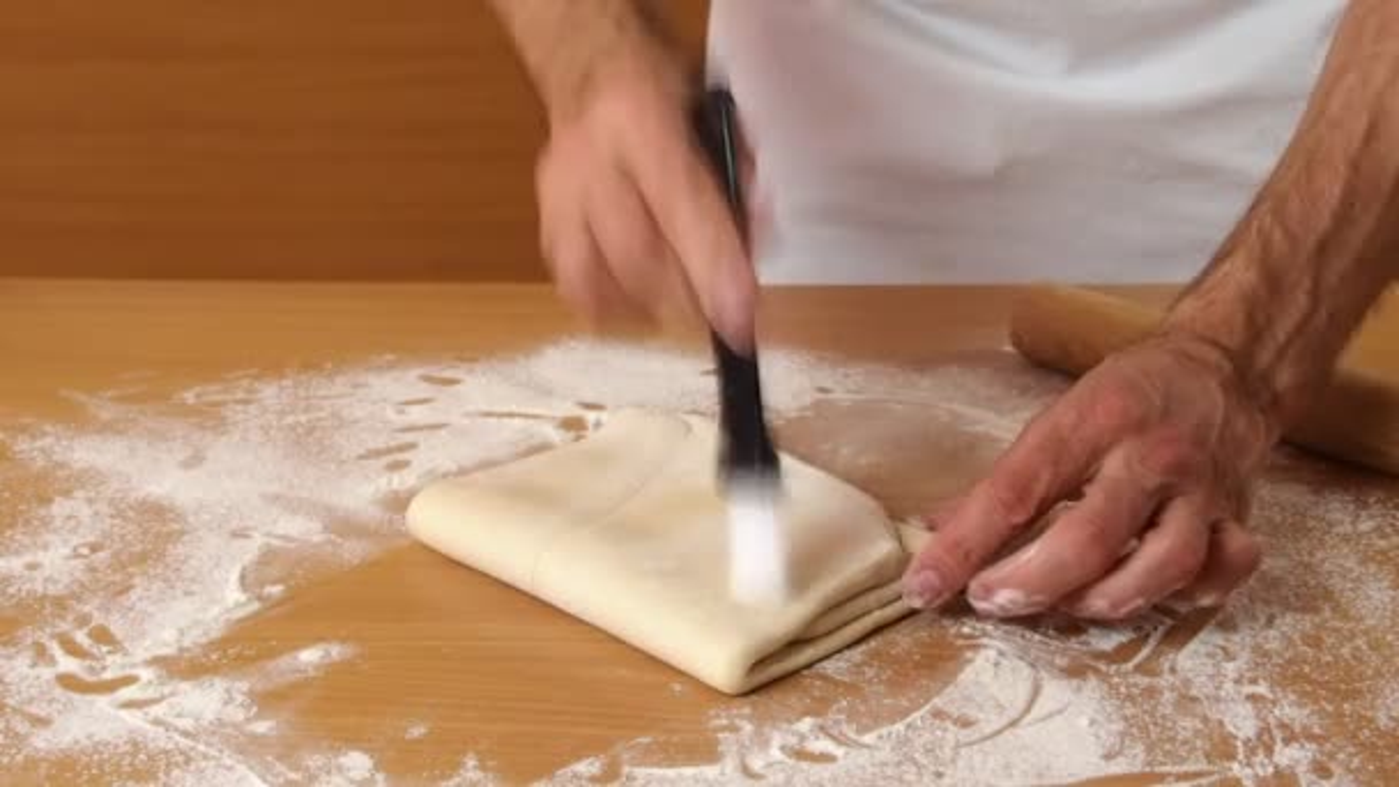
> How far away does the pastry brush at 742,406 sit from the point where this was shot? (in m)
~1.030 m
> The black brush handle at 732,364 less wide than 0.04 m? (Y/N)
Y
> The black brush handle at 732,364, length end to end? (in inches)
~6.7 in
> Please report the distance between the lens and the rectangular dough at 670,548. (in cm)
~104.6 cm
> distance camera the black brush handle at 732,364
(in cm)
~101.0 cm
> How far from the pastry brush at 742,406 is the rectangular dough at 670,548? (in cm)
~7.3 cm
